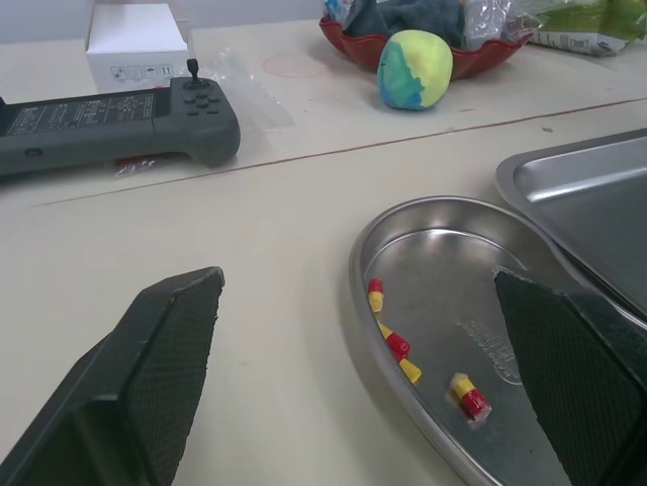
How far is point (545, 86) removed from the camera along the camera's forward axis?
1.413ft

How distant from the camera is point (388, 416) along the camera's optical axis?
0.156 m

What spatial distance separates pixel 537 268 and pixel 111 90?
35.9 cm

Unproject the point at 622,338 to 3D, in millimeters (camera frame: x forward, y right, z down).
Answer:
(64, 48, 15)

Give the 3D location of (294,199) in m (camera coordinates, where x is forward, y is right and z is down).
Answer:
(0.267, -0.021, -0.029)

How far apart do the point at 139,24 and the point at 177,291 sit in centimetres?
34.8

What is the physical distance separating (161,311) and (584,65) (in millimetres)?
593

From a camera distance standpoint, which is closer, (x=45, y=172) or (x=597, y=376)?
(x=597, y=376)

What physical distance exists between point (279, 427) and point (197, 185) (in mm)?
185

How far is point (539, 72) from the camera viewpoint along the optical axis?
0.467m

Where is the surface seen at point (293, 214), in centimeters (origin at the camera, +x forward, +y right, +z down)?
(25.4, -2.1, -1.9)

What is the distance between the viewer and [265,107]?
1.129 feet

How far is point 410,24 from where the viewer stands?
39.8 cm

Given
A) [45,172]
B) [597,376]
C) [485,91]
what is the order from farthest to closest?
[485,91] → [45,172] → [597,376]

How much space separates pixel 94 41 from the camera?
322 mm

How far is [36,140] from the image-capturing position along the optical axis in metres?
0.255

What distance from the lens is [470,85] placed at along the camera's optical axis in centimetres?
43.0

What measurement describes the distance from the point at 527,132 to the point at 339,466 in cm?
32.4

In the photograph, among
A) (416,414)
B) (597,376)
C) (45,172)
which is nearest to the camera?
(597,376)

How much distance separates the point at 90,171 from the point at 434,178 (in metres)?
0.253

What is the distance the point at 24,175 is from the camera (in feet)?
0.944

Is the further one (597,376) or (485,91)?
(485,91)

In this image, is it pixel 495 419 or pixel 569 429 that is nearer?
pixel 569 429
